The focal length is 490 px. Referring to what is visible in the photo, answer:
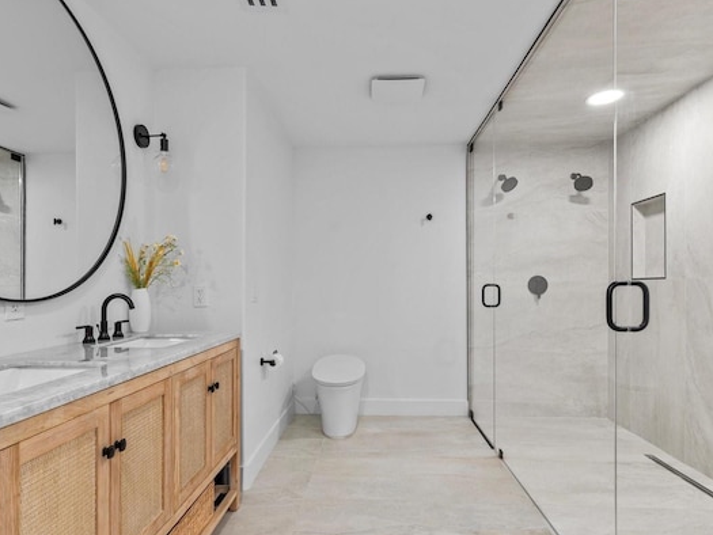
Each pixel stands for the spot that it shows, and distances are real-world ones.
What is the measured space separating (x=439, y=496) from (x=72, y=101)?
2.61 m

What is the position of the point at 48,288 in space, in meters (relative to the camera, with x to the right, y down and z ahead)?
(-1.19, 0.08, 1.84)

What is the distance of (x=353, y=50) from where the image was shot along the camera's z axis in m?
2.62

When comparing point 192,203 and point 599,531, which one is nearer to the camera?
point 599,531

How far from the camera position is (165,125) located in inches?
109

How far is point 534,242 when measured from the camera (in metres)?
2.45

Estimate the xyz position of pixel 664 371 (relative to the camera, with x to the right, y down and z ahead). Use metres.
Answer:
(0.90, 0.31, 1.43)

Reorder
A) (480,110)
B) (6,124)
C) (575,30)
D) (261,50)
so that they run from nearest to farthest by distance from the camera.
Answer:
(6,124) < (575,30) < (261,50) < (480,110)

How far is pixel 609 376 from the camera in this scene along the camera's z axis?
1.68 metres

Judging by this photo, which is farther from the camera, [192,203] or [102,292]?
[192,203]

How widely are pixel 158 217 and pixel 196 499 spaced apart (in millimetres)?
1539

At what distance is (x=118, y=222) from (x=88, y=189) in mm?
267

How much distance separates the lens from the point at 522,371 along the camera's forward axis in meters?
2.71

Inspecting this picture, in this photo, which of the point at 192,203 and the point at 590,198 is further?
the point at 192,203

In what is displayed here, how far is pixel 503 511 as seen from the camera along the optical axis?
2.43m

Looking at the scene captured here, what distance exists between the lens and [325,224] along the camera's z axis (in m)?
4.33

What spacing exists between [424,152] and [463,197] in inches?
20.7

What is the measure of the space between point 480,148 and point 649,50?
94.1 inches

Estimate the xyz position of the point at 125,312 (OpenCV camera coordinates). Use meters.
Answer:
(-1.17, 0.23, 2.43)

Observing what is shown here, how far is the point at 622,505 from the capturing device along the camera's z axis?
1.60 m

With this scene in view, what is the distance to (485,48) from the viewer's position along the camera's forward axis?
2614 mm

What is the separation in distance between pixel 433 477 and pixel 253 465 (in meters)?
1.07

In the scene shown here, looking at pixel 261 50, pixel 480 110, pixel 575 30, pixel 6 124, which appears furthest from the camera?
pixel 480 110
